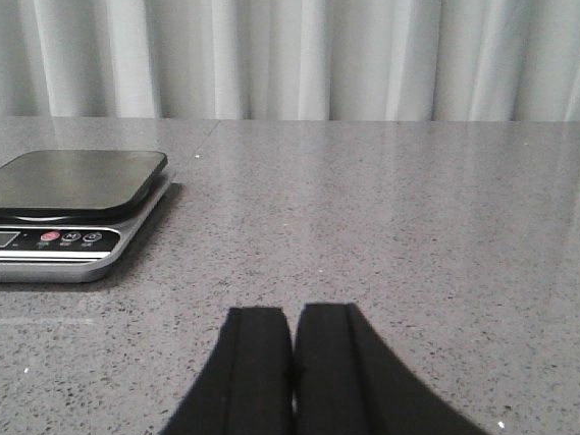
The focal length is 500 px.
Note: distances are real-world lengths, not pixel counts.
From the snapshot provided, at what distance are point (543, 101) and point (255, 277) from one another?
2.076ft

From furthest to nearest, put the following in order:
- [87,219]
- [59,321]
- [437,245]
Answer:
[437,245] → [87,219] → [59,321]

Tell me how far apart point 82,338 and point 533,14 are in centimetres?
73.2

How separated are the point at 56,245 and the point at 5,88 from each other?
59.5 centimetres

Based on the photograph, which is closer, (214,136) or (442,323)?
(442,323)

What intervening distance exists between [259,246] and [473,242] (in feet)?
0.535

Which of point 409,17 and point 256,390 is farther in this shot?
point 409,17

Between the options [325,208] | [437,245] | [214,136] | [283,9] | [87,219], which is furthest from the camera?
[283,9]

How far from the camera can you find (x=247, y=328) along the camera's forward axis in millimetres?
100

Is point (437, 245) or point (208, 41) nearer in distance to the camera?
point (437, 245)

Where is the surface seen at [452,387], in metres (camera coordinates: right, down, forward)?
(0.078, 0.081, 0.245)

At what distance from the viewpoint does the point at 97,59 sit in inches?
31.15

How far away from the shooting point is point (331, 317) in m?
0.107

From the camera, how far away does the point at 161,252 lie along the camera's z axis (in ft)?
1.206

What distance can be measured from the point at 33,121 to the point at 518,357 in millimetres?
738

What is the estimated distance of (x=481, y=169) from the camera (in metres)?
0.554

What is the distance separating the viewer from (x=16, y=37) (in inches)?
30.27

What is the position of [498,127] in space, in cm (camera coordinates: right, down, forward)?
(30.1, -12.9, 73.0)

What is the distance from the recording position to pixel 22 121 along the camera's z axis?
756 mm

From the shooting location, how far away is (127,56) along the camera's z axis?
2.481 ft

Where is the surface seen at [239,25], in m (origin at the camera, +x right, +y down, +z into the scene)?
(-0.075, -0.281, 0.731)

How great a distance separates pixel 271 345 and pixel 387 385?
2.3cm

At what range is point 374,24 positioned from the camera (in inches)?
28.92
